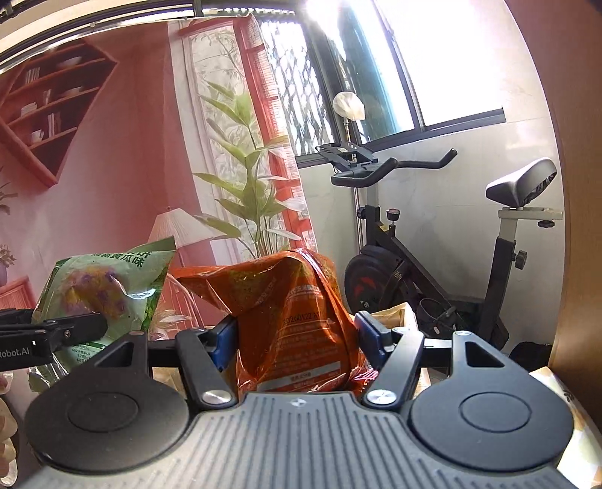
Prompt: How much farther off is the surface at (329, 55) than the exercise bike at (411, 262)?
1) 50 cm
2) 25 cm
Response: 1) 50 cm

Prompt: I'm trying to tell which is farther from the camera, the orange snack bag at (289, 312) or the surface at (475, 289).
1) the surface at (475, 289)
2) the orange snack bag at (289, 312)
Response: 1) the surface at (475, 289)

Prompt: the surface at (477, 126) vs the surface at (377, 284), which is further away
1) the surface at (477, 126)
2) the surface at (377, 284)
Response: 2) the surface at (377, 284)

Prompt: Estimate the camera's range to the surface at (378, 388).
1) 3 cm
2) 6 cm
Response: 2) 6 cm

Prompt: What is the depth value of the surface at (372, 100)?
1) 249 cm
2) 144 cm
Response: 2) 144 cm

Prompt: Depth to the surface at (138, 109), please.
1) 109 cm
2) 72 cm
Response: 2) 72 cm

